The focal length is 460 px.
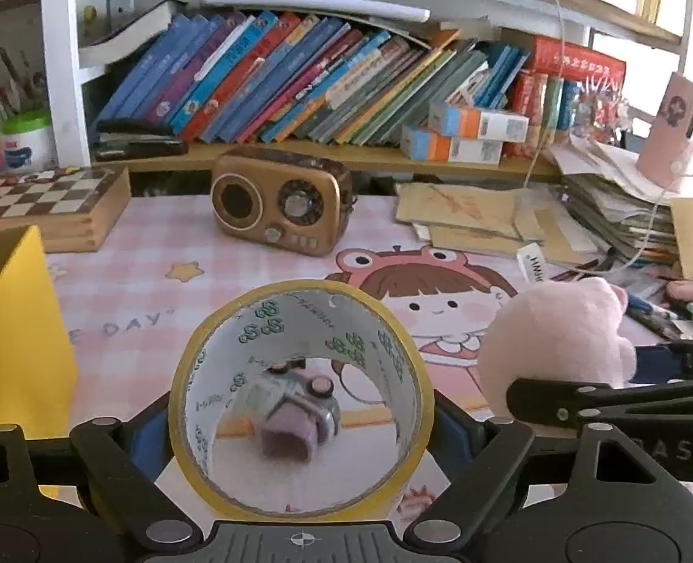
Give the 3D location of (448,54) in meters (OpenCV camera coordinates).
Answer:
(0.152, -0.323, 0.587)

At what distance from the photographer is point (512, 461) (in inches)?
3.13

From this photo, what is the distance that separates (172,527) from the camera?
2.27 inches

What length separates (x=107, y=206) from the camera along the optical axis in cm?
44.3

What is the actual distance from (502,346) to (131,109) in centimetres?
57.1

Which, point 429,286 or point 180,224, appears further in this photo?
point 180,224

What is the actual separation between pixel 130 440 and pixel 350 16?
0.596 metres

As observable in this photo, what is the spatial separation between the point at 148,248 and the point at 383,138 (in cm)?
37.2

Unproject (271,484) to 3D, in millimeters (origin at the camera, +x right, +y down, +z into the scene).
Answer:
(-39, 112, 232)

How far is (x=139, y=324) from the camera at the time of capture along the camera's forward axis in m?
0.331

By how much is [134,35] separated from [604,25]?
2.438 ft

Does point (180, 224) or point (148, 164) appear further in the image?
point (148, 164)

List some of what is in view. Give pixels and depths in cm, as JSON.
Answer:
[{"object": "yellow tape roll", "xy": [243, 321], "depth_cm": 14.8}, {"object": "brown retro radio", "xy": [282, 208], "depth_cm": 41.8}, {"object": "chessboard box", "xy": [22, 208], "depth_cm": 38.8}]

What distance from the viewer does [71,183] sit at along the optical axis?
1.467 ft

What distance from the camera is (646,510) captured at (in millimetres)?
57

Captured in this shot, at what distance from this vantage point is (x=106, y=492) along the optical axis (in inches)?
2.48

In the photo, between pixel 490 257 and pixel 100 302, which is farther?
pixel 490 257

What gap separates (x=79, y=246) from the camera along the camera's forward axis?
404 mm
